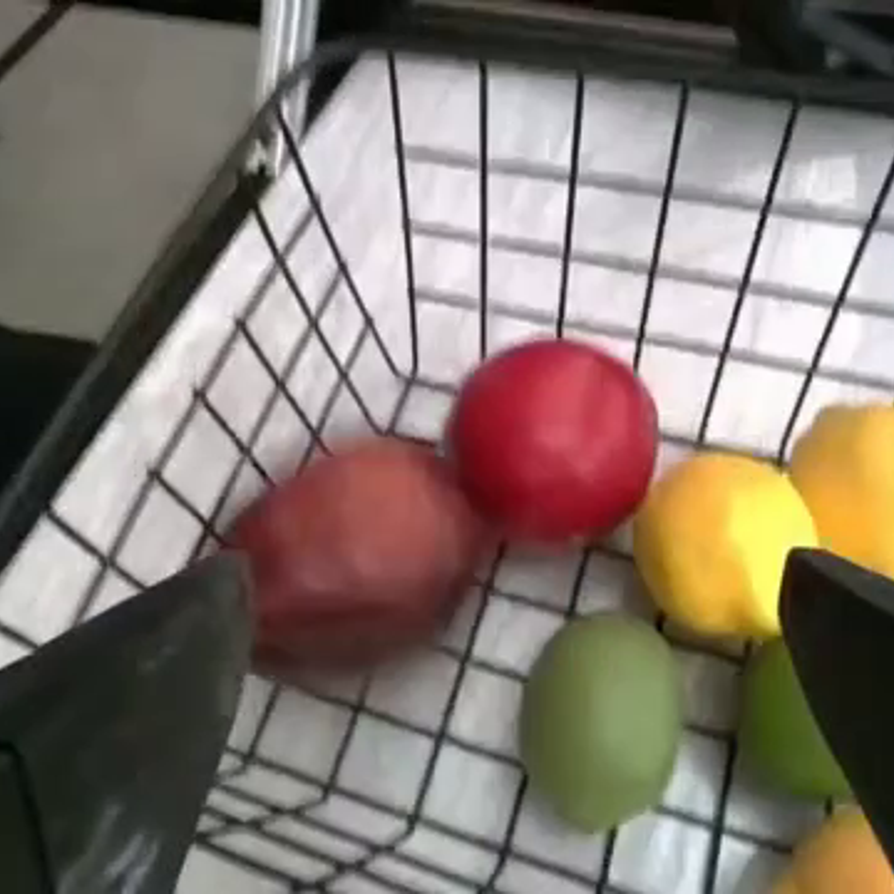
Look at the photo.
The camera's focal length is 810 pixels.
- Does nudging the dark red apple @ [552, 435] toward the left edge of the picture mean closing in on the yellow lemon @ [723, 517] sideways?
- No.
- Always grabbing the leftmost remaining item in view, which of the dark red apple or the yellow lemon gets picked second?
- The yellow lemon.
